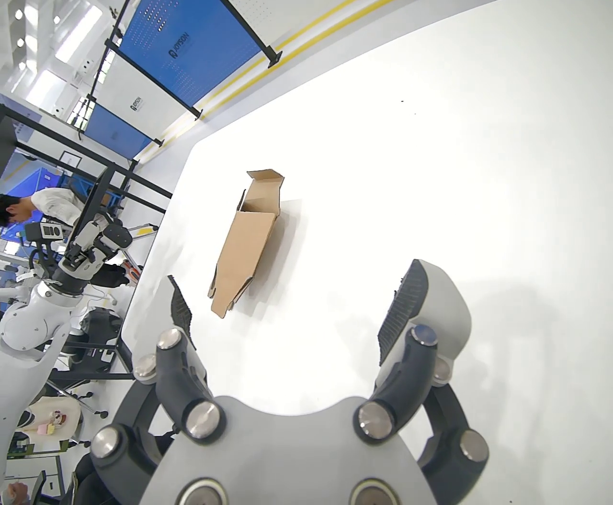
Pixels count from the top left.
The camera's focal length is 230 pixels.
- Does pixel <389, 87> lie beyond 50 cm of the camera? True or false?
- false
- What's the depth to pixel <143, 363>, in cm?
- The z-distance from the camera to pixel <143, 363> is 8.0 cm.
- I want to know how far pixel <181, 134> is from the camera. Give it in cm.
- Seen from the camera, pixel <181, 134> lies at a depth of 308.9 cm.
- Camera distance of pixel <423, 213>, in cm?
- The range from the camera to pixel <423, 213> is 20.2 cm.
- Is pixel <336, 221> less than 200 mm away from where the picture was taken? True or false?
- false
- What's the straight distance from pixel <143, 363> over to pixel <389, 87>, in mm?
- The distance separating pixel <143, 363> and pixel <389, 87> is roughly 362 mm.
